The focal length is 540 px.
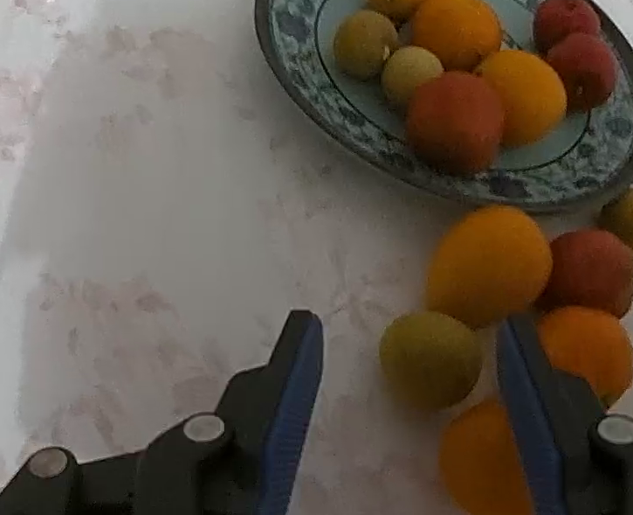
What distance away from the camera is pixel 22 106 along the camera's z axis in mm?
171

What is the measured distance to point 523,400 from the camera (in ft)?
0.300

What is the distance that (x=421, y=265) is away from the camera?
6.51 inches

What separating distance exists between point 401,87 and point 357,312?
0.077 metres

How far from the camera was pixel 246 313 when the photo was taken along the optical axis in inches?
5.95

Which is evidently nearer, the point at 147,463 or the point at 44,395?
the point at 147,463

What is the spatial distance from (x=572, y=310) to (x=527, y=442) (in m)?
0.060

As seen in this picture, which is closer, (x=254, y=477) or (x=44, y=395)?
(x=254, y=477)

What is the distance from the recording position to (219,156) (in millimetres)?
173

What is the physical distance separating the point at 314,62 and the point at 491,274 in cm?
10.4

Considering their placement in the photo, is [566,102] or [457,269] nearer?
[457,269]

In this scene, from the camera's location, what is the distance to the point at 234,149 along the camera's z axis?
0.175m

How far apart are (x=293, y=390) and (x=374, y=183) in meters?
0.095

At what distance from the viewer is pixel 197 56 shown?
0.192 meters

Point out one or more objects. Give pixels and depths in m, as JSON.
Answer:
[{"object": "plate", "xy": [289, 12], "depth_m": 0.195}]

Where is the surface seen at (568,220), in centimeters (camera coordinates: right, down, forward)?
(9.2, -1.2, 18.0)

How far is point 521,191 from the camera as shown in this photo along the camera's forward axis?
17.1 centimetres

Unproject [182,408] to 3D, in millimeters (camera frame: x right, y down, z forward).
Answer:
(-36, 40, 136)
